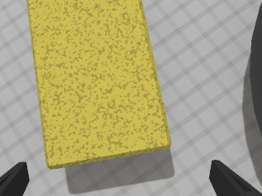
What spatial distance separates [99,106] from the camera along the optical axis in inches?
4.25

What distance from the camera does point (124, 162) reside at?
0.425 ft

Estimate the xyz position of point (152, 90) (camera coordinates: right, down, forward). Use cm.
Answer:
(1.0, -0.3, 10.8)

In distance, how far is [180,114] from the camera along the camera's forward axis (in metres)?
0.132

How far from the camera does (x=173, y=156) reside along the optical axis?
12.9 cm

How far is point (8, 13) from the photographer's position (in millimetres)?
147

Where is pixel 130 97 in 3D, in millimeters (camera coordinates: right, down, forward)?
(0, 0, 108)

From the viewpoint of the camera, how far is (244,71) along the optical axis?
0.135m

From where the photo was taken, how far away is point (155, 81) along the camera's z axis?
10.9 cm

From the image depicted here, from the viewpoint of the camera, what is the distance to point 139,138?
0.344ft

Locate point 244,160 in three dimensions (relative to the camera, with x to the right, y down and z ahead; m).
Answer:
(0.062, 0.035, 0.127)

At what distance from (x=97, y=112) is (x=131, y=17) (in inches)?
1.98

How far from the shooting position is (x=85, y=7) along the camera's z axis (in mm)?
116
